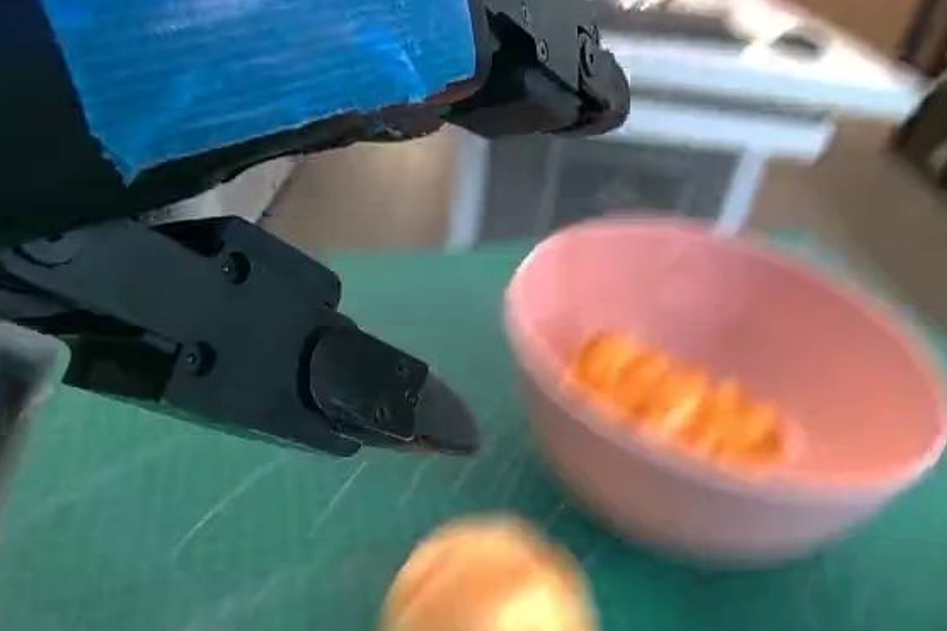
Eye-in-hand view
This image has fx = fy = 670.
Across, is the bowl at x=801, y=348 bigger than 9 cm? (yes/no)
yes

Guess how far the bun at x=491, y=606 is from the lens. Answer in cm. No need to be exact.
22 cm

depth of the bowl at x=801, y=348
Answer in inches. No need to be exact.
14 in

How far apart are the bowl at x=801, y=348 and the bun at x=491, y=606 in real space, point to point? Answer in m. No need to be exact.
0.22 m

